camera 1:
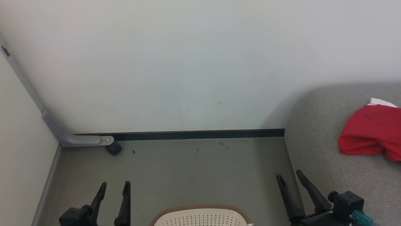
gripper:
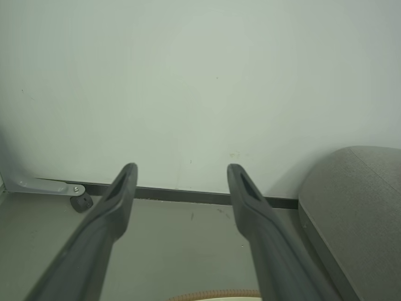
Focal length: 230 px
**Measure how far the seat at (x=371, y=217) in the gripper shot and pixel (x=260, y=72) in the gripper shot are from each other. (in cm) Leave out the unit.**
41.8

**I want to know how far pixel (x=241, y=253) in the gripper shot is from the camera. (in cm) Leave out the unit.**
66.4

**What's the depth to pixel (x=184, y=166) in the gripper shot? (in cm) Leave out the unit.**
70.3

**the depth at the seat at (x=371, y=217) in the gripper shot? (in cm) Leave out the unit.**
51.1

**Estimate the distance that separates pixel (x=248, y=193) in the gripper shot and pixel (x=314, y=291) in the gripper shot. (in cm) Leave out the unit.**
4.4

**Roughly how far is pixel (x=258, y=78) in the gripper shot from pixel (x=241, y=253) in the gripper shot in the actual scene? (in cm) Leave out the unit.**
49.4

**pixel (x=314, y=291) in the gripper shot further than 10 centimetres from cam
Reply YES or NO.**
NO

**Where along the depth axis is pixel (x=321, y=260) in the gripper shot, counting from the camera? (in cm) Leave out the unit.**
63.6

